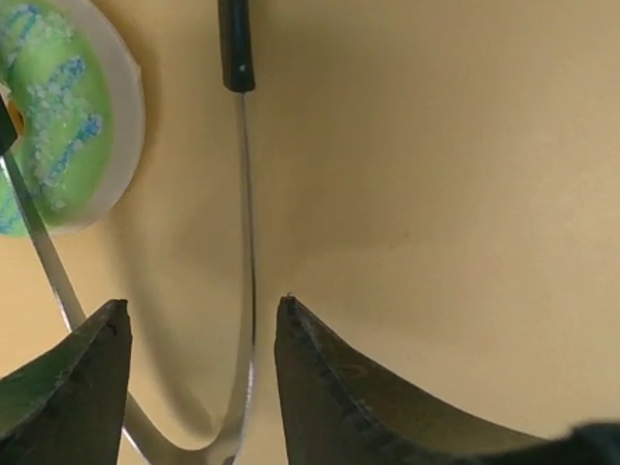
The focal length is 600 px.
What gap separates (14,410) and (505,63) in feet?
0.406

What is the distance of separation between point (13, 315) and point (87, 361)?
110 mm

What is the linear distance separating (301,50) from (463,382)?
0.310 ft

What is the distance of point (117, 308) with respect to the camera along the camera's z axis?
13.0 centimetres

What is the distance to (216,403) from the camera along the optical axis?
0.593ft

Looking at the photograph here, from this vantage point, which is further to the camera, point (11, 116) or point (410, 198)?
point (410, 198)

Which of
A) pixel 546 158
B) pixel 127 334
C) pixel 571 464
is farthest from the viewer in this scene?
pixel 546 158

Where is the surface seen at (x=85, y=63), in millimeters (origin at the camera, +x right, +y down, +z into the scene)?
(-51, -39, 131)

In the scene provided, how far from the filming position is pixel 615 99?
142mm

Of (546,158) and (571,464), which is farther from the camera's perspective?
(546,158)

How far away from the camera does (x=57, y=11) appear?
131mm

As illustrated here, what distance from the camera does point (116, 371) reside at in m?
0.108

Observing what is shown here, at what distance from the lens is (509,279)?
6.12 inches

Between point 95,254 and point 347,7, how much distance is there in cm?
9.9

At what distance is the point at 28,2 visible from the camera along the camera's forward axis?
0.130 meters

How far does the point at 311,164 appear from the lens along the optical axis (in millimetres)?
157

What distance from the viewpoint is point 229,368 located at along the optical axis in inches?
6.97

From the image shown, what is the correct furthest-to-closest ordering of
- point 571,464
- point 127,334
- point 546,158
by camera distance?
point 546,158 > point 127,334 > point 571,464

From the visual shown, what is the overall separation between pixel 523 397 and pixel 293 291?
0.208ft

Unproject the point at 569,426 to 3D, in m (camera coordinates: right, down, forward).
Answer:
(0.063, 0.049, 0.162)

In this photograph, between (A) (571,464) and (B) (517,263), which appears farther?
(B) (517,263)

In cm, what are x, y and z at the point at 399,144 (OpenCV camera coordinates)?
(2.1, -2.1, 15.2)
